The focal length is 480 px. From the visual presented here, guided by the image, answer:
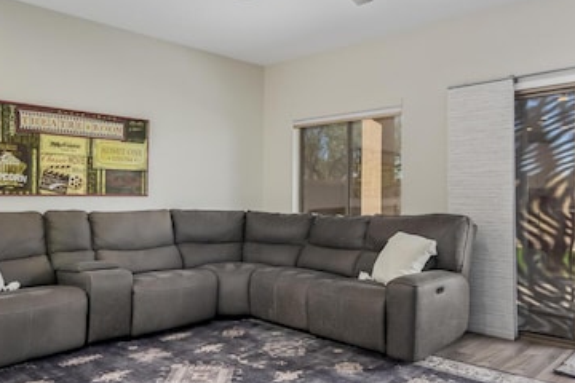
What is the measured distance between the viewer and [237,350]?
3.51 m

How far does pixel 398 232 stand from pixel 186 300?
6.13ft

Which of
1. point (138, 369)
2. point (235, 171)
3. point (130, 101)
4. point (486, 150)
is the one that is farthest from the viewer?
point (235, 171)

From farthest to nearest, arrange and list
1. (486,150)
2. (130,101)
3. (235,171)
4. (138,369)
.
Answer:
(235,171), (130,101), (486,150), (138,369)

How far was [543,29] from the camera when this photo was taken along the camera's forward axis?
3593mm

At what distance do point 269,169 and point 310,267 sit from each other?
1.82 meters

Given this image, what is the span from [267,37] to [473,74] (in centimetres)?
209

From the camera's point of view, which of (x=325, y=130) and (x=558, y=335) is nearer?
(x=558, y=335)

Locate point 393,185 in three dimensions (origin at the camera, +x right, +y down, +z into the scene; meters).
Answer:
(1.09, -0.06, 4.74)

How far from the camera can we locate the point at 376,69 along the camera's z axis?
4793 millimetres

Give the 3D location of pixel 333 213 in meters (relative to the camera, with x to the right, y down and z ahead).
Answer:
(0.54, 0.25, 5.40)

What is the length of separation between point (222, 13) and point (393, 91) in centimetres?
175

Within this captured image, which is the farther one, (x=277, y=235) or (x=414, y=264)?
(x=277, y=235)

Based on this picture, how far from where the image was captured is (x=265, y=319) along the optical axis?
4.23m

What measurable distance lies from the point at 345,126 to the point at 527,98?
199cm

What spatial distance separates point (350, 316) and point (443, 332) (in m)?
0.68

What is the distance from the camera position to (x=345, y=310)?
3431mm

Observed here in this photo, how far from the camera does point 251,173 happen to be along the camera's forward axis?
592 centimetres

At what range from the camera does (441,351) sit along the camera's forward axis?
134 inches

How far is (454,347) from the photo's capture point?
3540 millimetres

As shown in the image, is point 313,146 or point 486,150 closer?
point 486,150

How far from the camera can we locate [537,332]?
12.0 ft

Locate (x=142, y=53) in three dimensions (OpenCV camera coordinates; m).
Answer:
(-1.43, -1.39, 4.97)
